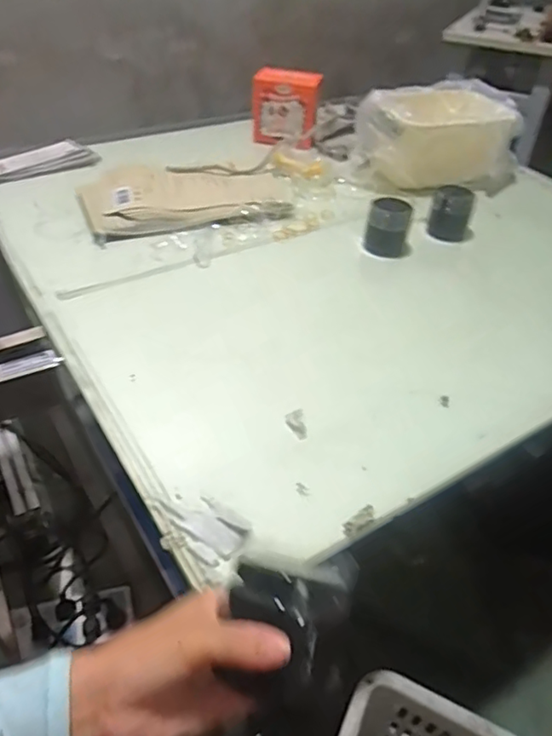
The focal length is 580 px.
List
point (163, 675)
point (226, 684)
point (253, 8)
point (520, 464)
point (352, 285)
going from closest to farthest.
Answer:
point (163, 675), point (226, 684), point (352, 285), point (520, 464), point (253, 8)

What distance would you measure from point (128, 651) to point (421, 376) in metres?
0.474

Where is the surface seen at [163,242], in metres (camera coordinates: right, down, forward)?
(-0.166, -0.186, 0.851)

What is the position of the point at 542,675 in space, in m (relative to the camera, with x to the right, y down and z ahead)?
(0.461, 0.531, 0.996)

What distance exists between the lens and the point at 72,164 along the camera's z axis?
40.38 inches

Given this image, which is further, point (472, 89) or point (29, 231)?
point (472, 89)

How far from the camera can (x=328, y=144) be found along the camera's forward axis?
109.0cm

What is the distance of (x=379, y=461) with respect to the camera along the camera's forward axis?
1.928 ft

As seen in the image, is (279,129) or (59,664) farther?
(279,129)

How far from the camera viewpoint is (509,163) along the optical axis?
1016 millimetres

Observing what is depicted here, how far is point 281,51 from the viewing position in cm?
148.5

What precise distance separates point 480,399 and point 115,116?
1.191 meters

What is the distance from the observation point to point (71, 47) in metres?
1.257

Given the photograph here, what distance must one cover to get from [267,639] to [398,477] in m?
0.309

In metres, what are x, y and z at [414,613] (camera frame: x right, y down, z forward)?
(0.259, 0.459, 1.077)

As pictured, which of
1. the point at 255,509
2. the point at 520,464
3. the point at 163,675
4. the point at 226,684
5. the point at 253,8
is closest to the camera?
the point at 163,675

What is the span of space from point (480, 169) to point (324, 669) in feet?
3.163

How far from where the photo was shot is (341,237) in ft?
2.951

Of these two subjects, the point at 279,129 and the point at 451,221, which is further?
the point at 279,129

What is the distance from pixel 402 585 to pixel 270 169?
0.807 m

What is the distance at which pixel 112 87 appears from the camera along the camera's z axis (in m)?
1.370

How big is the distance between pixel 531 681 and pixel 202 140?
117.6cm

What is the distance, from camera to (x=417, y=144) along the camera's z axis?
3.123 ft
